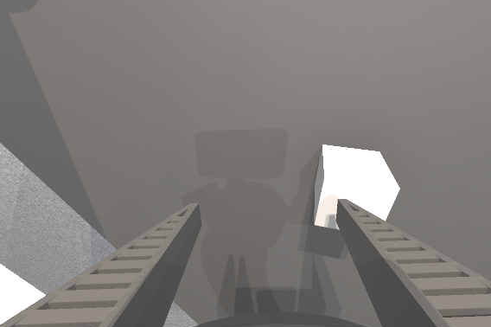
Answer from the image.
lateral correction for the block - right
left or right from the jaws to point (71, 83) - left
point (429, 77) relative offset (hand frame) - right by 94 mm, then up by 70 mm, then forward by 28 mm
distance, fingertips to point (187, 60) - 117 mm
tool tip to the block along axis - 8 mm
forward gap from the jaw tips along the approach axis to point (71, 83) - 88 mm
